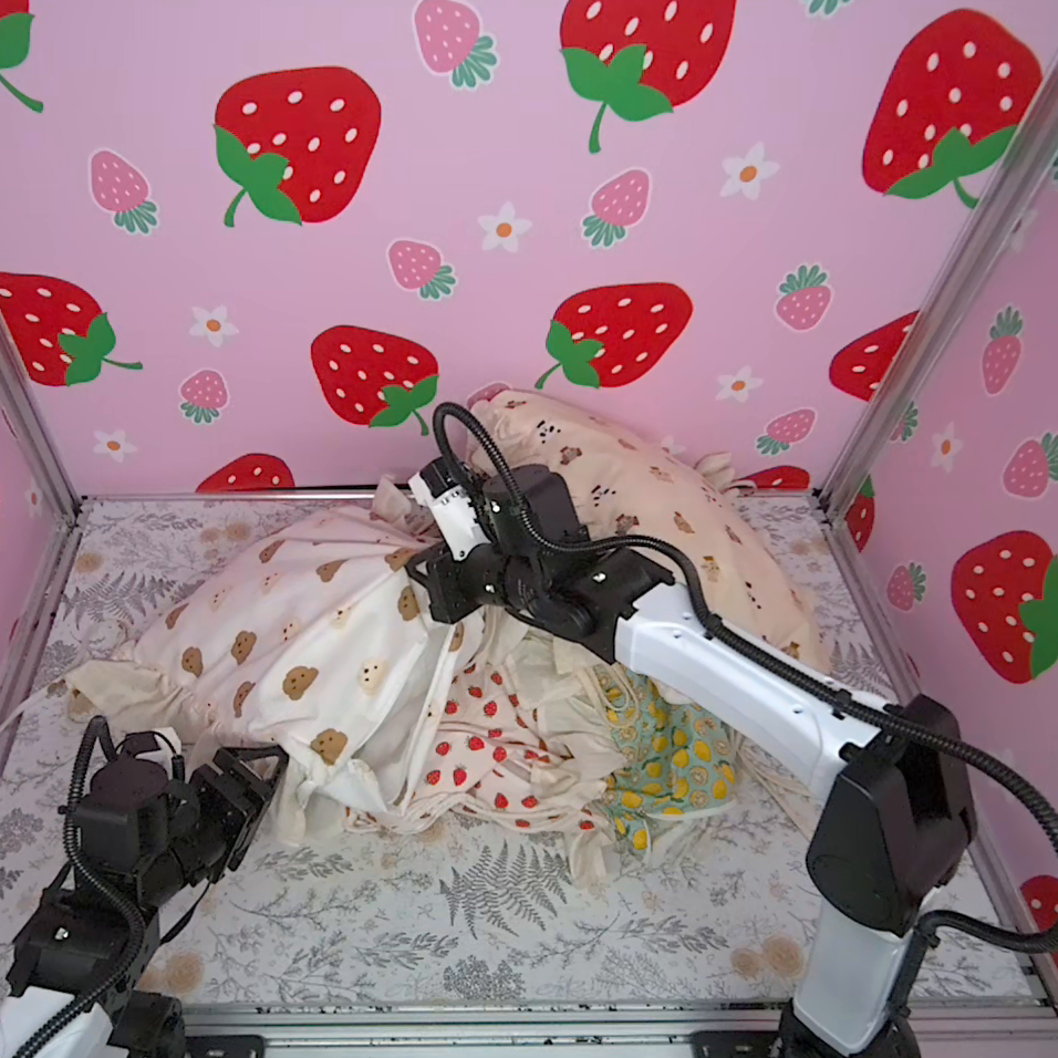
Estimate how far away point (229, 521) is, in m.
1.224
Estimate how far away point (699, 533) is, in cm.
91.1
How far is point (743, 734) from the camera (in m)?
0.554
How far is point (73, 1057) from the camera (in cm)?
51.7
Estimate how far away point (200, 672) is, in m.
0.940
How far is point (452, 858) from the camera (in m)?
0.895
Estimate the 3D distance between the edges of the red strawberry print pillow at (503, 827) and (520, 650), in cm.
19.7
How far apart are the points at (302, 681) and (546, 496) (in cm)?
32.0
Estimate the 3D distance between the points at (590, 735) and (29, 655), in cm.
75.5
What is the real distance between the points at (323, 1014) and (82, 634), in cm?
57.3
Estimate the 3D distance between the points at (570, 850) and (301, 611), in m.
0.396
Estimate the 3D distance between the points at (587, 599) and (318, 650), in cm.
30.9
